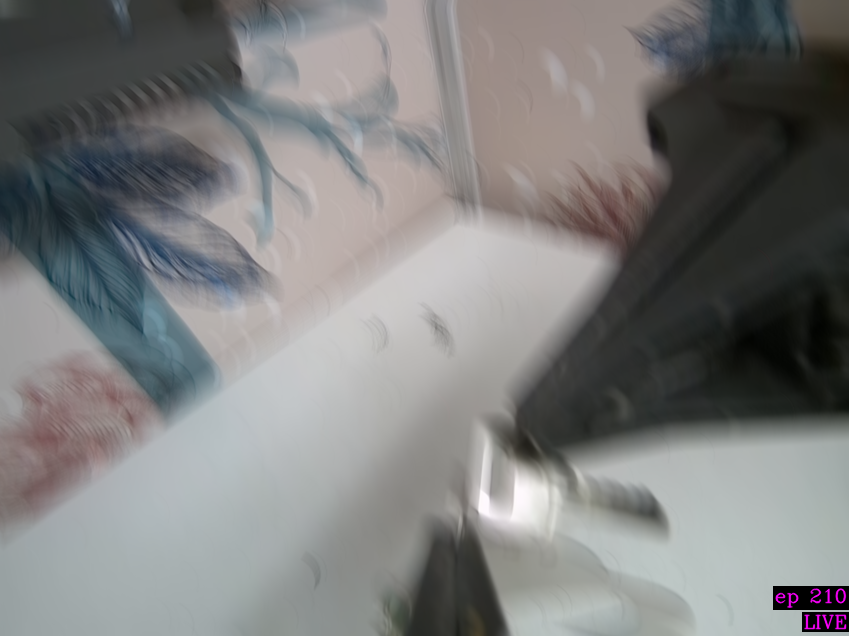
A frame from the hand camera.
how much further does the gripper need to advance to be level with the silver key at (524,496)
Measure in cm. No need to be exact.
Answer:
Roughly 1 centimetre.
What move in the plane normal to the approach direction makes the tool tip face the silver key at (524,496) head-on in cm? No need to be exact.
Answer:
2 centimetres to the right, 0 centimetres up.
